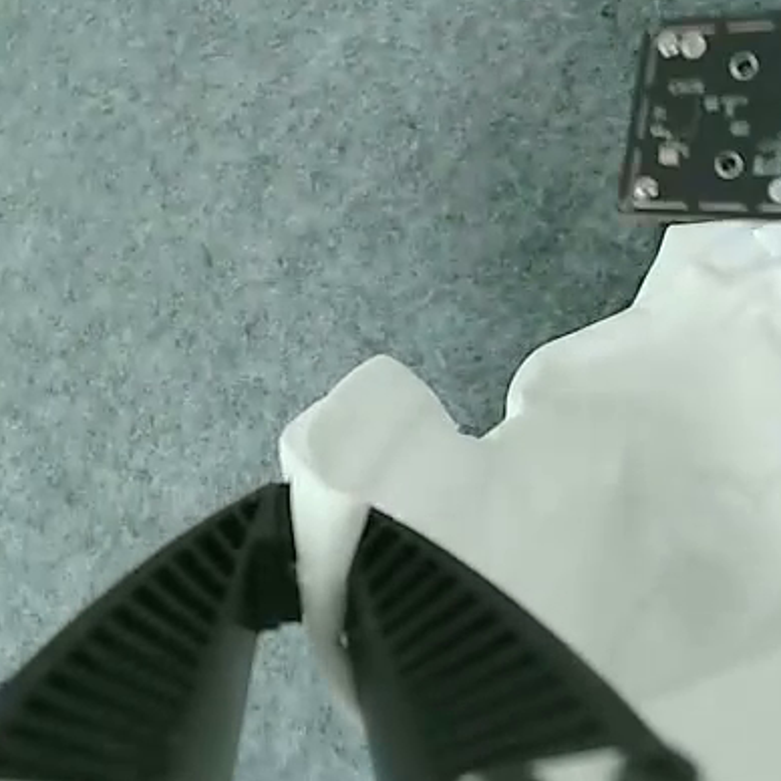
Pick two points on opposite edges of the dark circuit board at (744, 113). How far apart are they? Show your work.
Actual size ≈ 3.6 cm
Edges: (744, 15), (744, 216)
Apparent size = 216 - 15 = 201 px
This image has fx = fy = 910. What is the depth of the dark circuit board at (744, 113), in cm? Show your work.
Depth = focal length × actual size / apparent size = 910 × 3.6 / 201 = 16.3 cm
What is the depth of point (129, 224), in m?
0.38
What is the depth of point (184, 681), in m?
0.09
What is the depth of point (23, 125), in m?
0.41
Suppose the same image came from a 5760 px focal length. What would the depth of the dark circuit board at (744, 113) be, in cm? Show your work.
Depth = focal length × actual size / apparent size = 5760 × 3.6 / 201 = 103.2 cm
